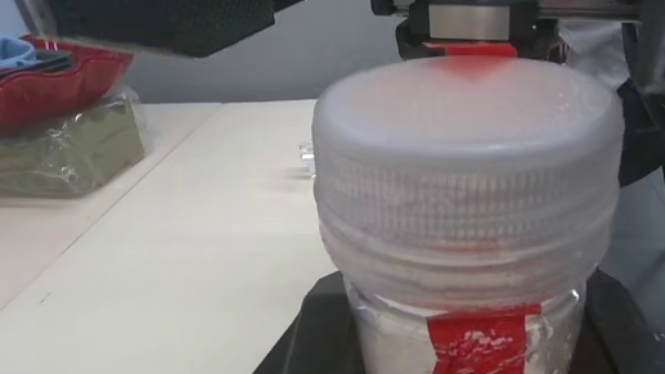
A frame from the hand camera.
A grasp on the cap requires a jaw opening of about 3.4 cm.
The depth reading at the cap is 5.0 cm.
